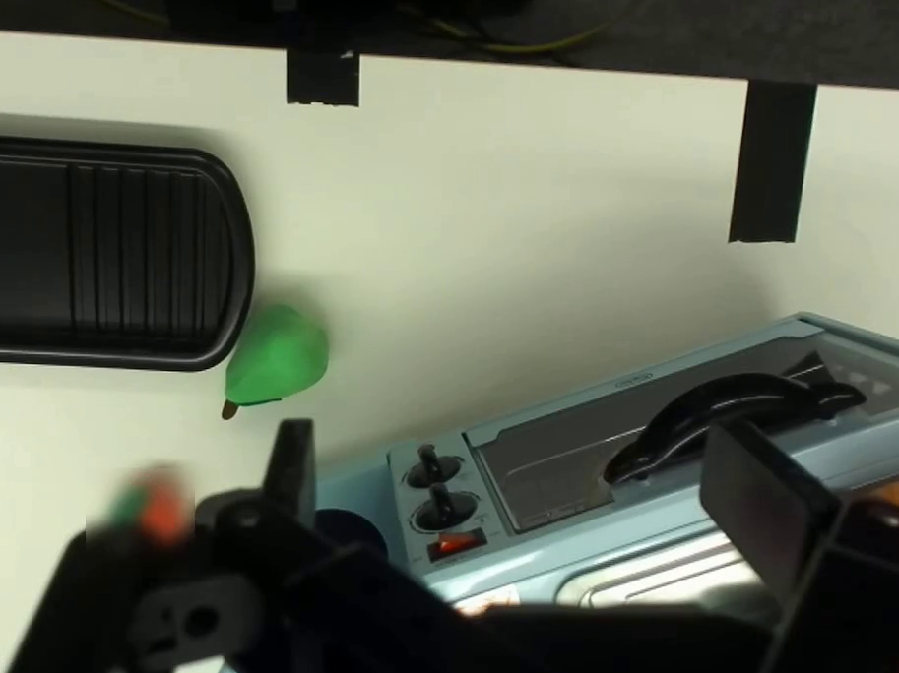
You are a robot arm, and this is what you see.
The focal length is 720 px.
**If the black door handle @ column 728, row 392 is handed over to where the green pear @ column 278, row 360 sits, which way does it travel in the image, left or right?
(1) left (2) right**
(1) left

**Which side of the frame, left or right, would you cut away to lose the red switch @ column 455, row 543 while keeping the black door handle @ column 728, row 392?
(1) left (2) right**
(1) left

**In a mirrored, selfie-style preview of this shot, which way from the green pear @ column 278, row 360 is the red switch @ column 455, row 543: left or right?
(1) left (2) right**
(1) left

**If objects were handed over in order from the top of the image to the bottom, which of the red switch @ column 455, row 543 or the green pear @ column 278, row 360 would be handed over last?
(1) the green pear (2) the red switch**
(2) the red switch

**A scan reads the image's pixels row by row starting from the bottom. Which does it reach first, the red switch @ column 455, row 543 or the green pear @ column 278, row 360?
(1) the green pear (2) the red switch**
(2) the red switch

